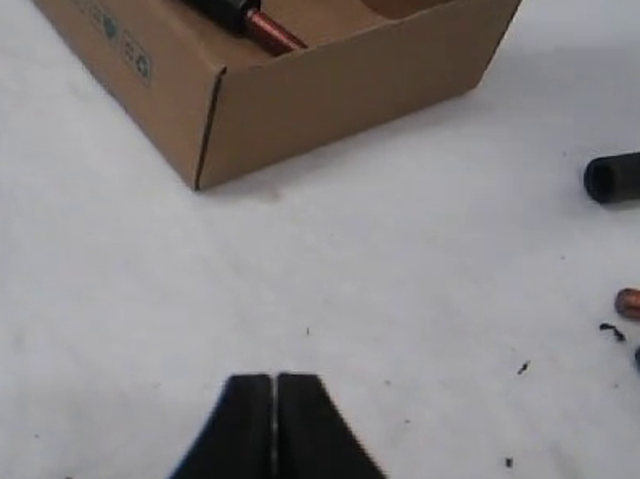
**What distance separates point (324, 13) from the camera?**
0.354 m

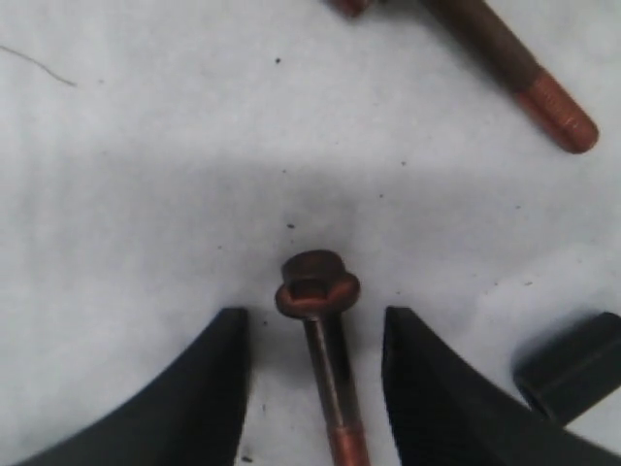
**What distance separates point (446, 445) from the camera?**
0.072 m

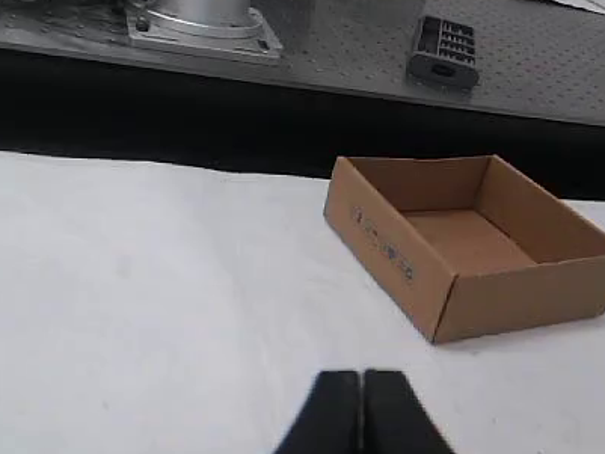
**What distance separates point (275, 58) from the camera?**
0.564 m

